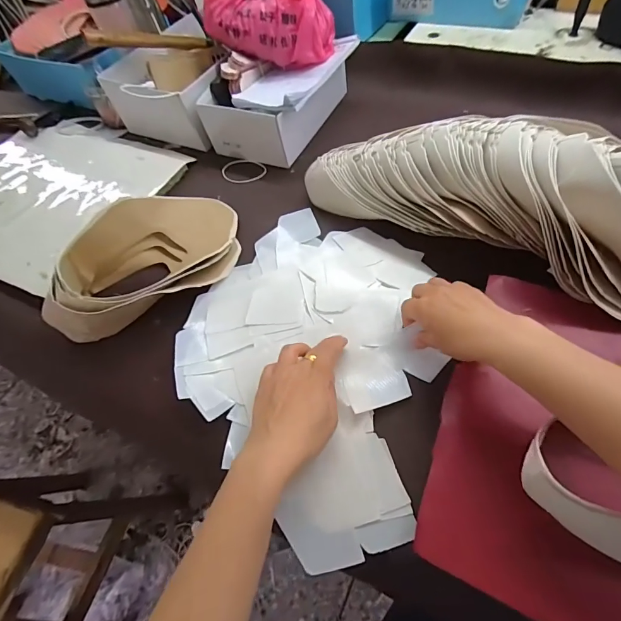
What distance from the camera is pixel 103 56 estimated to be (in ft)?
2.42

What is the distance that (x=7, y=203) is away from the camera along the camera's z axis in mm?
655

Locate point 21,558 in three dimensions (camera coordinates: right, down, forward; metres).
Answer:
(-0.443, 0.382, 0.654)

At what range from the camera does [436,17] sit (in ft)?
2.17

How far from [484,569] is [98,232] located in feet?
1.79

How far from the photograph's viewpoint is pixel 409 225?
0.47 meters

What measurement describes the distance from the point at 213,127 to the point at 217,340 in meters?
0.38

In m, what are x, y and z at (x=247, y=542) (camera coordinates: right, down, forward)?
(-0.046, 0.177, 0.307)

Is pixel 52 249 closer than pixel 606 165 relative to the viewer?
No

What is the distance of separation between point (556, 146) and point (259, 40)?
46.7 centimetres

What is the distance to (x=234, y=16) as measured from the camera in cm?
56.6

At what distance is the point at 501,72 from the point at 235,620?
81.2cm

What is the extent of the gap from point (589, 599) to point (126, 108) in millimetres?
904

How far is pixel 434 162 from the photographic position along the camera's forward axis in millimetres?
427

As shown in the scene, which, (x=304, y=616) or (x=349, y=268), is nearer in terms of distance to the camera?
(x=349, y=268)

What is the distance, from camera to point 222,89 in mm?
629

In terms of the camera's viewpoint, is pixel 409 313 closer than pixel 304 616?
Yes

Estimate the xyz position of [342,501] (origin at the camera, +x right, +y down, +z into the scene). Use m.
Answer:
(0.031, 0.173, 0.354)

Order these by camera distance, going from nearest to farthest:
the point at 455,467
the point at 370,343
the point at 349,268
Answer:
the point at 455,467, the point at 370,343, the point at 349,268

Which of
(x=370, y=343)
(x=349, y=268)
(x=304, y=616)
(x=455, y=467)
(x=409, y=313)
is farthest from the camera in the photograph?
(x=304, y=616)

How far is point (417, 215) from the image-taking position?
45.3 centimetres

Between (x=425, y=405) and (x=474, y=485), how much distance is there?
0.08m

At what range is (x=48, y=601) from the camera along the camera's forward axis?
1.04 metres
